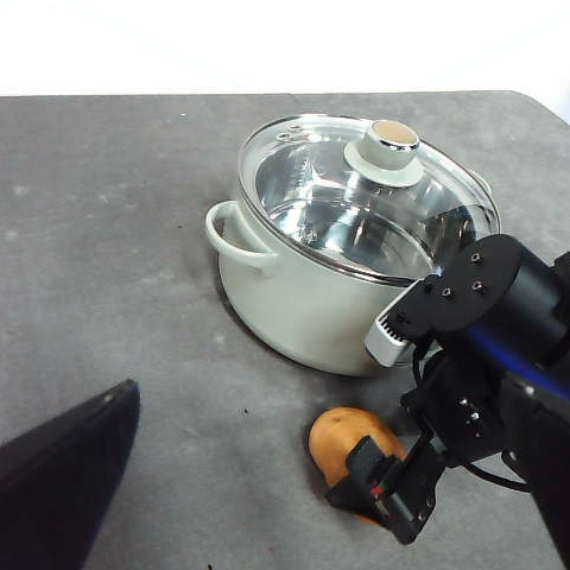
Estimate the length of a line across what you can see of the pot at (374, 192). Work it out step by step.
Real size: about 21.2 cm
Edge pixels: (251, 328), (416, 135)
Size in the image = sqrt((416 - 251)^2 + (328 - 135)^2) = 254 px
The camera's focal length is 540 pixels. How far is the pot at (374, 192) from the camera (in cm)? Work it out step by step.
Depth = focal length * real size / size in the image = 540 * 21.2 / 254 = 45.1 cm
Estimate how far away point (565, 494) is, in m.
0.105
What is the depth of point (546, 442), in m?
0.110
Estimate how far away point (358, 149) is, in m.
0.453
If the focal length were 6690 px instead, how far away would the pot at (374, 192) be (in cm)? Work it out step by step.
Depth = focal length * real size / size in the image = 6690 * 21.2 / 254 = 558.4 cm
